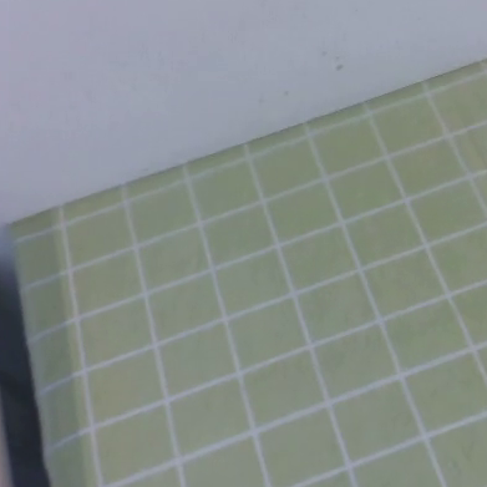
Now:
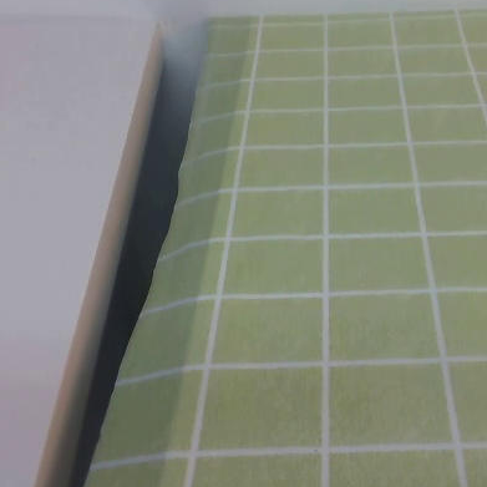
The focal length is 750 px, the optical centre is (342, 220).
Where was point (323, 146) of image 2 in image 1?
[165, 399]
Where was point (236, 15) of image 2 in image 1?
[34, 213]
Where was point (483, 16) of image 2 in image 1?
[272, 148]
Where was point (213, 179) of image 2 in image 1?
[80, 478]
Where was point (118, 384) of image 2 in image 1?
out of view
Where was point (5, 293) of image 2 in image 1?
out of view
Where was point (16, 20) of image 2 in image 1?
out of view
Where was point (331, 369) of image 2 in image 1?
out of view
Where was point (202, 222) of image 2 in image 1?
out of view
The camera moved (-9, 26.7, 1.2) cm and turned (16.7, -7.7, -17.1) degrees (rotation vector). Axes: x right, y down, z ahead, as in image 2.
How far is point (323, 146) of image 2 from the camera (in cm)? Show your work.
Same point in image 1: (165, 399)
Lens distortion: small
Without the rotation = (165, 399) rotated by (-16.7, 7.7, 17.1) degrees = (172, 589)
Parallax in y = 589 − 146 = 443 px
Pixels from centre = 589 − 220 = 369 px
Depth = (focal length × move down − pixels from centre × move ahead) / parallax = (750 × 26.7 − 369 × 1.2) / 443 = (20025 − 442.8) / 443 = 19582.2 / 443 = 44.2 cm
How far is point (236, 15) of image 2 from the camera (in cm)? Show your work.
Same point in image 1: (34, 213)
Lens distortion: small
Without the rotation = (34, 213) rotated by (-16.7, 7.7, 17.1) degrees = (123, 354)
Parallax in y = 354 − 15 = 339 px
Pixels from centre = 354 − 220 = 134 px
Depth = (focal length × move down − pixels from centre × move ahead) / parallax = (750 × 26.7 − 134 × 1.2) / 339 = (20025 − 160.8) / 339 = 19864.2 / 339 = 58.6 cm
